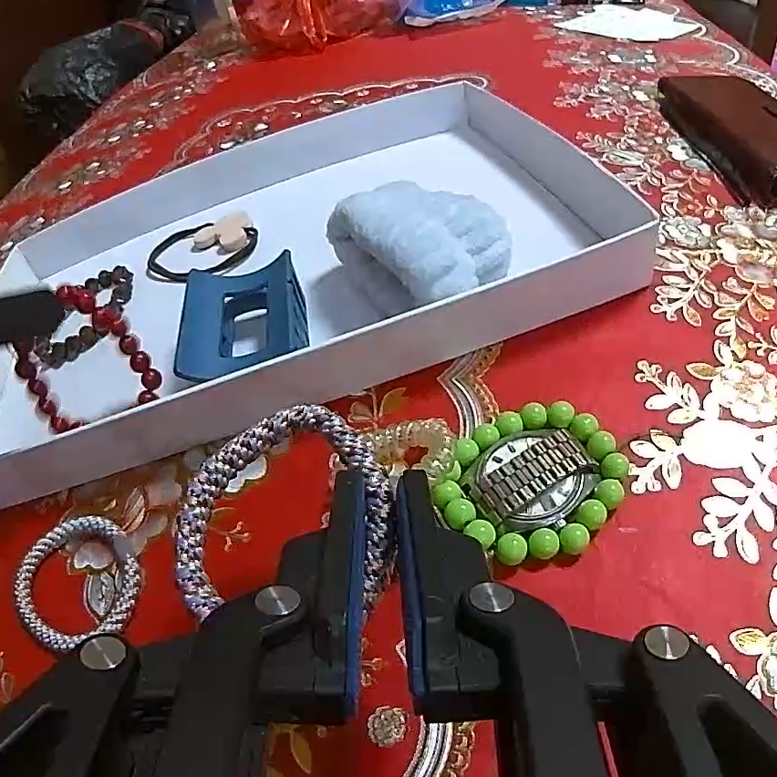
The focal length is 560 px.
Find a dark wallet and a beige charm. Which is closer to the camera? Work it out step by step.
Dark wallet: pixel (760, 144), depth ≈ 25.6 cm
Beige charm: pixel (227, 231), depth ≈ 31.6 cm
Compare the depths: 25.6 < 31.6
Closer: dark wallet
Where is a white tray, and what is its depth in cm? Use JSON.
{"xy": [582, 231], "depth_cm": 26.0}
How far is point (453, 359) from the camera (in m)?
0.22
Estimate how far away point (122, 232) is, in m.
0.36
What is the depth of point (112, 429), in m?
0.19
